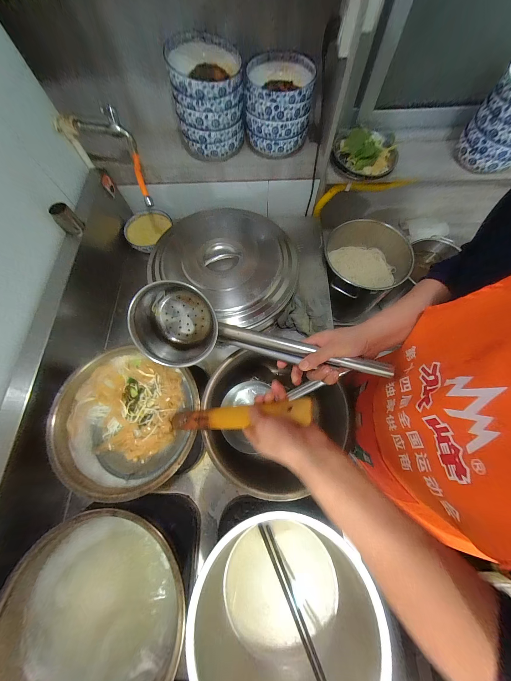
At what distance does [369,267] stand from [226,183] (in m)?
0.621

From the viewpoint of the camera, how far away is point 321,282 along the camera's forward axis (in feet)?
2.628

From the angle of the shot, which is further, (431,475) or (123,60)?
(123,60)

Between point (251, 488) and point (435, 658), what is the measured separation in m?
0.306

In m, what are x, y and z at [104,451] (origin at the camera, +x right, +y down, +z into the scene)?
(-0.336, 0.247, 0.506)

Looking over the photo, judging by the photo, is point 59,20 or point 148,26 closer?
point 148,26

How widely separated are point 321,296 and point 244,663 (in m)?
0.874

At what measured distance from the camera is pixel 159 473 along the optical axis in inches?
18.71

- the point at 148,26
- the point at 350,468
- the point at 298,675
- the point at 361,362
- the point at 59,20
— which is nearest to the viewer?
the point at 350,468

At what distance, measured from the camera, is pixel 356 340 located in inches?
14.04

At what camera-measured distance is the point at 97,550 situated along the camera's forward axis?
0.464 meters

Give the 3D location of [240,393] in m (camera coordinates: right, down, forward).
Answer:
(-0.041, 0.142, 0.612)

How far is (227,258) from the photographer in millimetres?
687

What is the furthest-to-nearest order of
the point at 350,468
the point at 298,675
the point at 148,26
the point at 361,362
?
1. the point at 148,26
2. the point at 298,675
3. the point at 361,362
4. the point at 350,468

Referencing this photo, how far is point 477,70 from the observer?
0.655 m

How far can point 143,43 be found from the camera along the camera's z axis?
60.2cm

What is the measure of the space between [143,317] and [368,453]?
1.650 ft

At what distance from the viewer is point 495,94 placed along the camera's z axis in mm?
611

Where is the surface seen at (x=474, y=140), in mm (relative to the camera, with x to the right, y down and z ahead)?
(648, -592, 671)

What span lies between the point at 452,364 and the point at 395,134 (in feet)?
2.918

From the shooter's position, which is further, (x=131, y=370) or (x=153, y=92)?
(x=153, y=92)

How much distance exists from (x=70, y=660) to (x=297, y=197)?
1336 millimetres

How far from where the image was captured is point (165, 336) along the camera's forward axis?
0.474 meters
